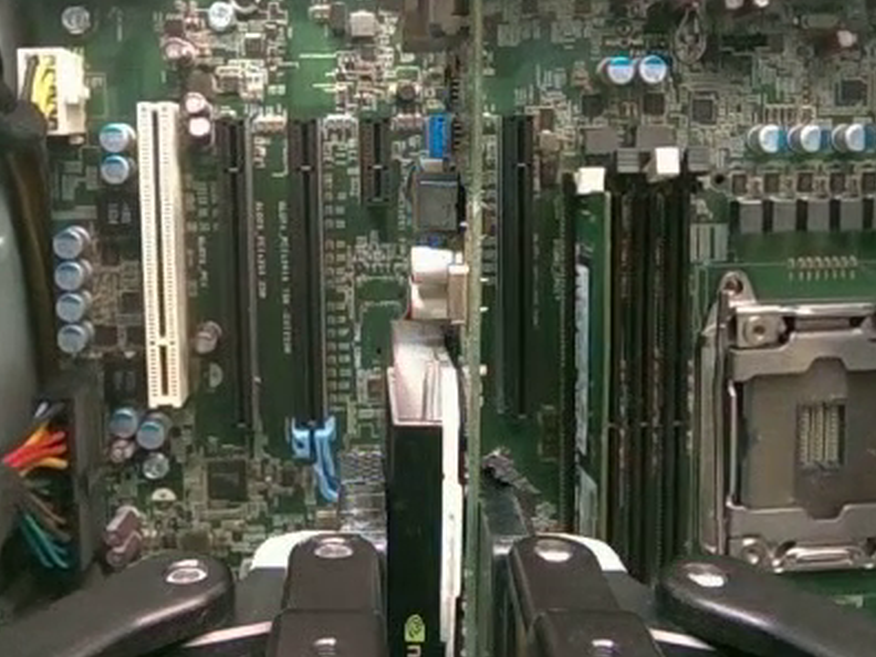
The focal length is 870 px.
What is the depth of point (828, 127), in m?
0.260
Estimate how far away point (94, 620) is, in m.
0.088
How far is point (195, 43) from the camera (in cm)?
25.1
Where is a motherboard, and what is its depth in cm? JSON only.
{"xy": [746, 191], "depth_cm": 26.1}
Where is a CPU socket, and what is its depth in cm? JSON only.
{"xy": [819, 394], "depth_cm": 26.5}
